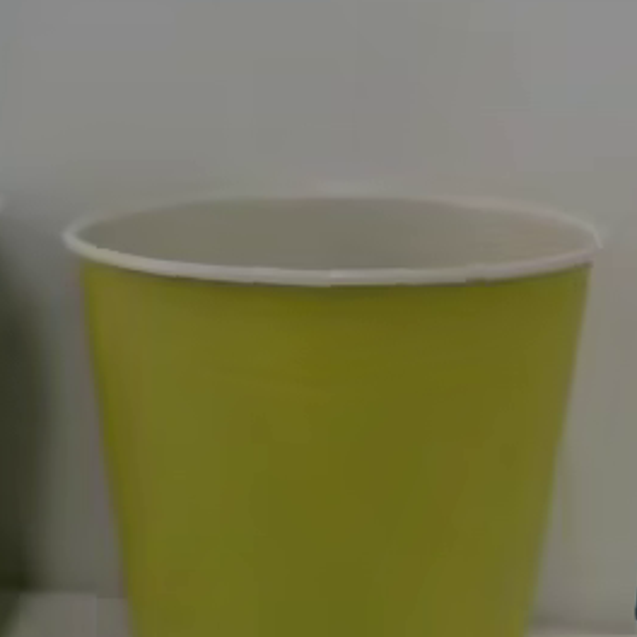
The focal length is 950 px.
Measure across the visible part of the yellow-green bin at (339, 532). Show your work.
Real span: about 16.0 cm
Edge pixels: (117, 530), (544, 530)
Span in the image = 544 - 117 = 427 px
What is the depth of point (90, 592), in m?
0.536
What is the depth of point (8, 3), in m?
0.453
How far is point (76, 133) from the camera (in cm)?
46.5
